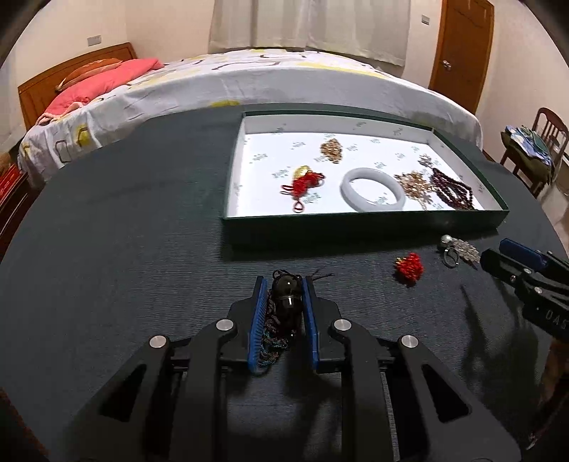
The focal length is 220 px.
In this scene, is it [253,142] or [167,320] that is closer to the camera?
[167,320]

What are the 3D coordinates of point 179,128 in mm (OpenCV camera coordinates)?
(-187, -180, 327)

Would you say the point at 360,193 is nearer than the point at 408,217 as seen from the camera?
No

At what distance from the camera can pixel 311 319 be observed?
7.9 centimetres

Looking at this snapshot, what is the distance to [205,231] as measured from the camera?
0.571 ft

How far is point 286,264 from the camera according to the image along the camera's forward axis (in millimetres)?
156

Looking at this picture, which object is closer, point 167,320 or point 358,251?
point 167,320

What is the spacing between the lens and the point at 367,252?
0.16 m

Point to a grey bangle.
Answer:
[372,194]

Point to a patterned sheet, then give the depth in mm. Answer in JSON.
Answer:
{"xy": [249, 82], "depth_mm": 449}

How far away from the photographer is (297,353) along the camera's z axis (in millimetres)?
115

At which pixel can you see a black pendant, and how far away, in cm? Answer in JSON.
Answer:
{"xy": [287, 297], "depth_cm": 10.7}

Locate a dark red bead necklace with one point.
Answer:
(452,190)

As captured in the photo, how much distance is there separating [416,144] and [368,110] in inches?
8.60

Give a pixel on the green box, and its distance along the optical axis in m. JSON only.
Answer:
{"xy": [356, 227], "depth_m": 0.152}

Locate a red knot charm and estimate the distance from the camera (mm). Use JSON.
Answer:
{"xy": [302, 183], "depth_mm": 200}

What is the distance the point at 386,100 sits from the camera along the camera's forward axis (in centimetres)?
45.9

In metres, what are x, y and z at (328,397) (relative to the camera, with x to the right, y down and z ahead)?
(0.025, 0.096, 0.096)

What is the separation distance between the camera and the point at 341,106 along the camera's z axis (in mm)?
466

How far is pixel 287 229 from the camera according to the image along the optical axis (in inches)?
5.76

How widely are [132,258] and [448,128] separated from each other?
0.79 metres

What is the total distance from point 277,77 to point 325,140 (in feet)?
1.00

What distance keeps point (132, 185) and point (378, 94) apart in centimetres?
57.0
